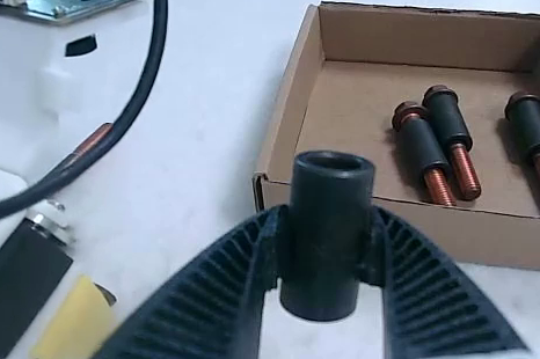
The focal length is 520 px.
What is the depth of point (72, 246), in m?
0.244
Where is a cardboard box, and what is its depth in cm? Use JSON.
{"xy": [452, 234], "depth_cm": 22.3}
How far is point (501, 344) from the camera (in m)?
0.086
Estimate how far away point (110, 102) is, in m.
0.324
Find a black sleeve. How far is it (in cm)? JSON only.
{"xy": [326, 210], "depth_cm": 11.8}
